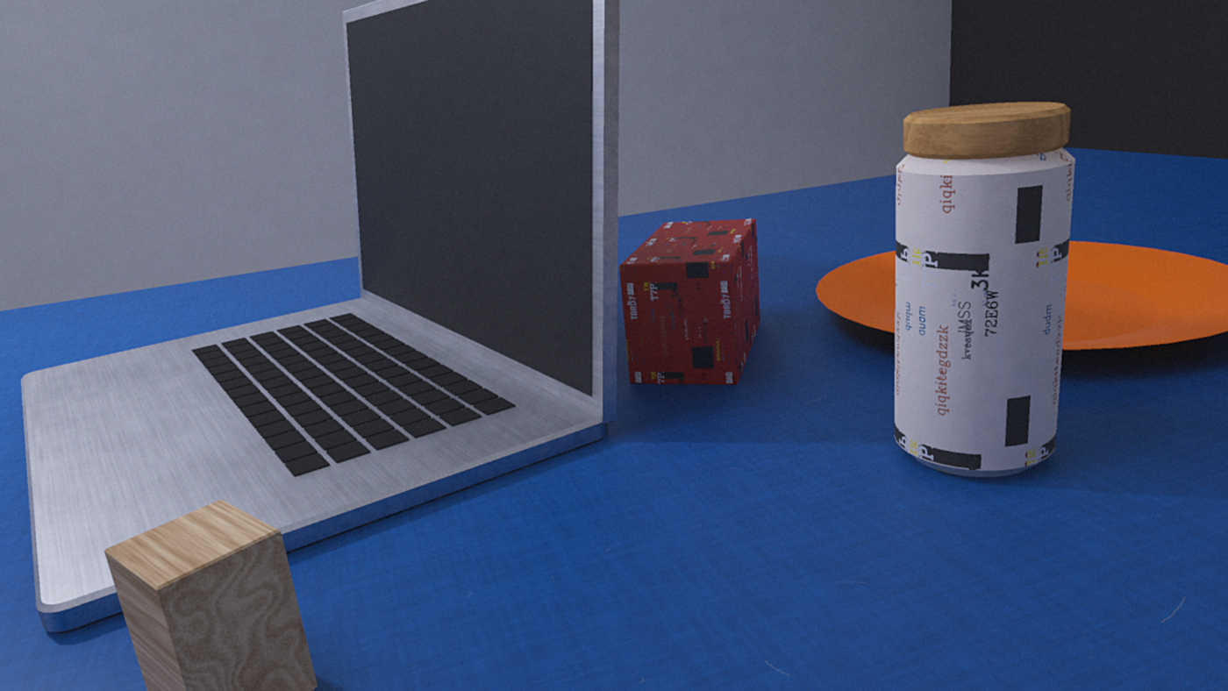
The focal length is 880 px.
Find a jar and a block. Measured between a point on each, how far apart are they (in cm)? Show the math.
Jar: pixel (981, 284), depth ≈ 32.6 cm
Block: pixel (212, 604), depth ≈ 23.9 cm
Difference in the image plane ≈ 26.3 cm
Depth difference = 32.6 - 23.9 = 8.7 cm
Straight-line distance = sqrt(difference in the image plane^2 + depth difference^2) = sqrt(26.3^2 + 8.7^2) = 27.7 cm
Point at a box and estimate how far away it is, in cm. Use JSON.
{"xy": [691, 302], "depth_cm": 46.9}
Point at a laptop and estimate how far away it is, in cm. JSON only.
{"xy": [427, 335], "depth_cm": 58.3}
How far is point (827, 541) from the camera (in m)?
0.321
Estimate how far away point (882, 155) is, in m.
4.174
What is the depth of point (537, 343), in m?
0.464
